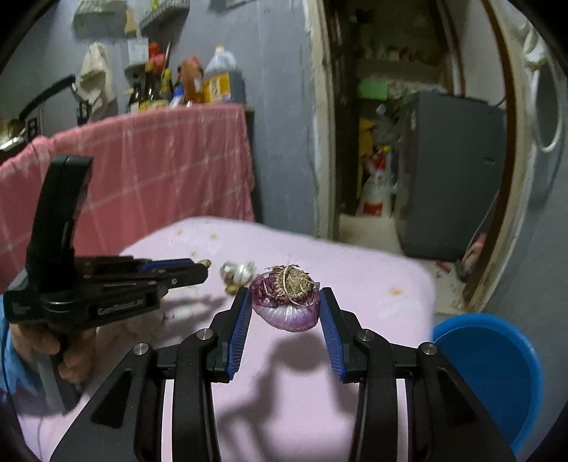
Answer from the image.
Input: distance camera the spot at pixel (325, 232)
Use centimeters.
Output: Roughly 78.0 cm.
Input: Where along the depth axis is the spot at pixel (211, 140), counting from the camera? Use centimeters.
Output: 49.8 cm, roughly.
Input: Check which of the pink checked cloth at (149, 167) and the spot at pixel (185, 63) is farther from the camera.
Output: My answer is the spot at pixel (185, 63).
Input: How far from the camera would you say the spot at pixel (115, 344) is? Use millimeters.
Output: Maybe 148 mm.
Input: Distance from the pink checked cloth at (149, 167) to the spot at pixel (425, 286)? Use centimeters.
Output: 50.3 cm or so.
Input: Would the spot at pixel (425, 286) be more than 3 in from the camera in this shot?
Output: yes
